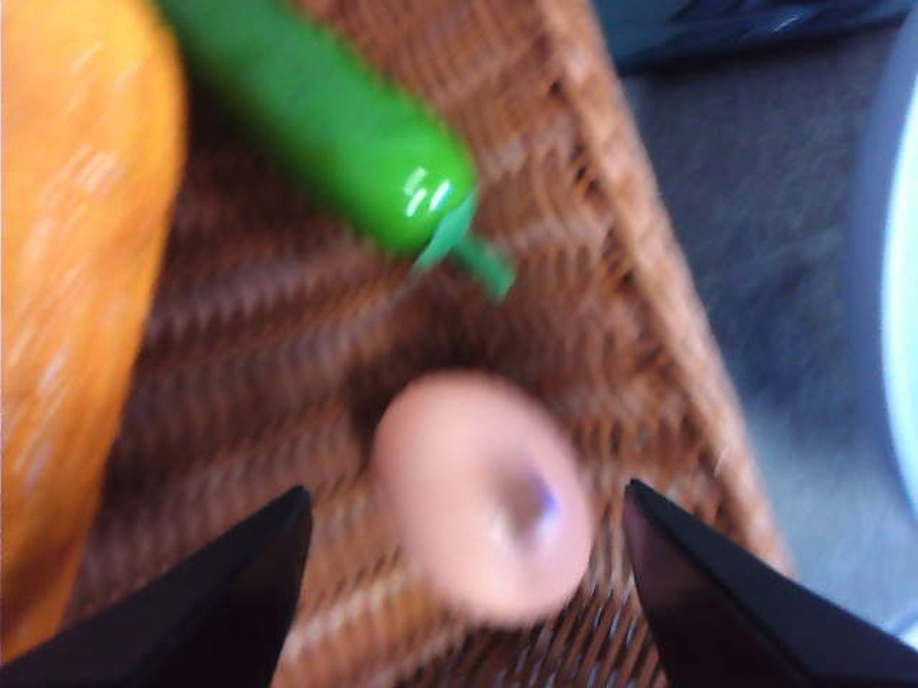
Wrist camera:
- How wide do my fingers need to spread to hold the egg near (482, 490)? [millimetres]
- 44 millimetres.
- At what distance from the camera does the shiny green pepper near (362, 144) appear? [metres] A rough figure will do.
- 0.14 metres.
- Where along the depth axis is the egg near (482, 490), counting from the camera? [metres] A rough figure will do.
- 0.14 metres.
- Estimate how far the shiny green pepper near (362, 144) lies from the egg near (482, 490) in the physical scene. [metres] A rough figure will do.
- 0.08 metres.
